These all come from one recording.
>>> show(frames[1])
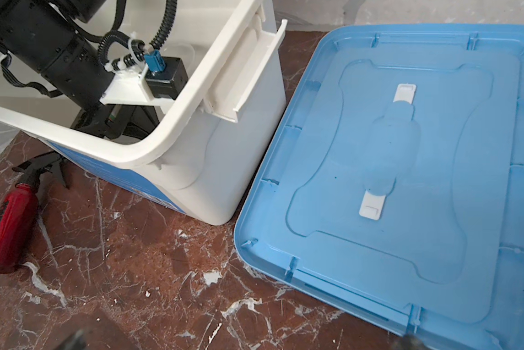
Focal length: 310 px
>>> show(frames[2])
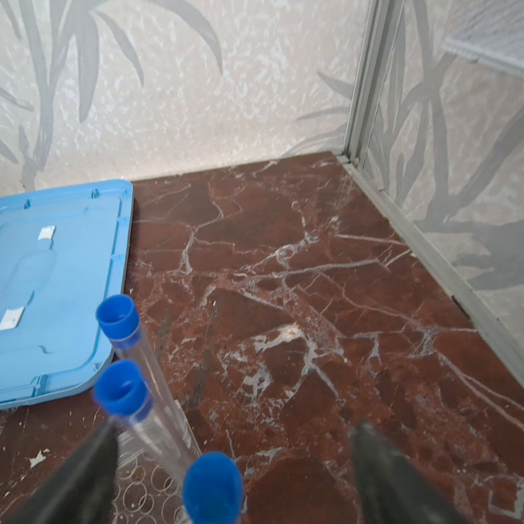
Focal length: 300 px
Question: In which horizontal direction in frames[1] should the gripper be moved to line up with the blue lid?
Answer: right

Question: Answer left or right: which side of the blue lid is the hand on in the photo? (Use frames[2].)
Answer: right

